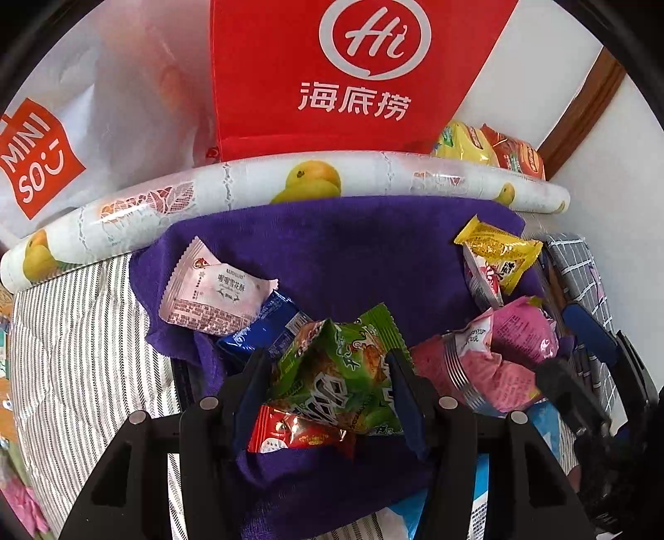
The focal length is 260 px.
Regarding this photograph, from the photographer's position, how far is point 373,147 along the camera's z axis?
21.5cm

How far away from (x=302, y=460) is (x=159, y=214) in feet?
0.611

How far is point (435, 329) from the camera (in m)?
0.193

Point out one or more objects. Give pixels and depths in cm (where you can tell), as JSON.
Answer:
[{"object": "crumpled green snack packet", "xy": [344, 364], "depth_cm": 10.5}, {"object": "red packet", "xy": [290, 432], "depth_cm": 12.6}, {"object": "yellow packet", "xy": [497, 252], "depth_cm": 19.5}, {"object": "pale pink packet", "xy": [211, 295], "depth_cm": 13.4}, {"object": "blue packet", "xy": [266, 328], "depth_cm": 14.1}, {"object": "striped bed cover", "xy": [74, 332]}]

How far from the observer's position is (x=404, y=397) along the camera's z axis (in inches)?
3.41

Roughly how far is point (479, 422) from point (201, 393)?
5.34 inches

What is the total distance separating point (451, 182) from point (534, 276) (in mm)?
137

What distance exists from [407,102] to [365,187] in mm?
93

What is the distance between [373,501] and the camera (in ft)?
0.342

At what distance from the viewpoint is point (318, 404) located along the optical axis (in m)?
0.107

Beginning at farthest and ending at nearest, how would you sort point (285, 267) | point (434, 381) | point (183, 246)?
1. point (285, 267)
2. point (183, 246)
3. point (434, 381)

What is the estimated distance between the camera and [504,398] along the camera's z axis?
0.106 m

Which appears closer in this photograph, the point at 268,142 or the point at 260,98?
the point at 260,98

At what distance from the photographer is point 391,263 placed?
0.208 metres

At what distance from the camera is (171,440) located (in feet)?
0.200

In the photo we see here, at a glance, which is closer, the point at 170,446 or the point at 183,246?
the point at 170,446

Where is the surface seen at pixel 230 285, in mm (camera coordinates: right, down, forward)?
(-58, -2, 145)

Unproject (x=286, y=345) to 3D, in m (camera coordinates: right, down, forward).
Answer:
(-0.023, 0.032, 0.140)
